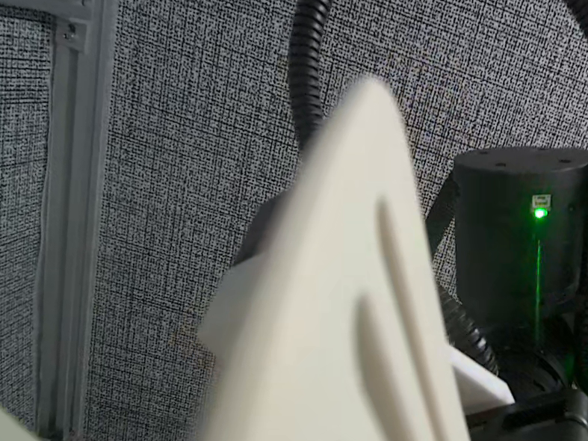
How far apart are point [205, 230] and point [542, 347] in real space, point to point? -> 0.500 m
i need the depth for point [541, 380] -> 0.178 m
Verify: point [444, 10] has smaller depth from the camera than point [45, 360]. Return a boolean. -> True
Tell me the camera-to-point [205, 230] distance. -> 0.645 m
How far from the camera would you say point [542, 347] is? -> 0.183 m
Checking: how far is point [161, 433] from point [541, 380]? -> 0.647 m
